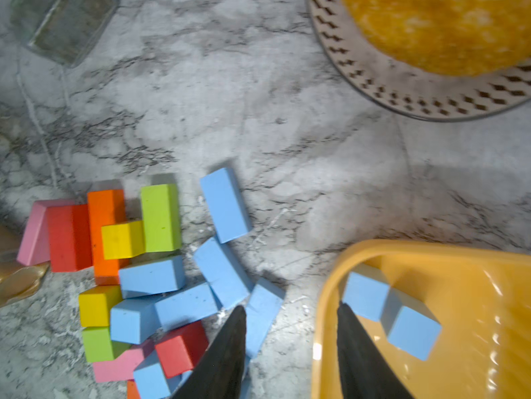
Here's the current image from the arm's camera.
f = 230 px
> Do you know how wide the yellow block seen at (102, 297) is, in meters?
0.032 m
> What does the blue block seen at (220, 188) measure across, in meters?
0.032 m
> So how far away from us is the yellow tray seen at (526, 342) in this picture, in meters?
0.167 m
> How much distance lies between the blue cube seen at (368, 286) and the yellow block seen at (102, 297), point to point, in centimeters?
24.2 cm
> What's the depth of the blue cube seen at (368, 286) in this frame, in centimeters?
17.1 cm
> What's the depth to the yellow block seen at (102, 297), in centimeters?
21.2 cm
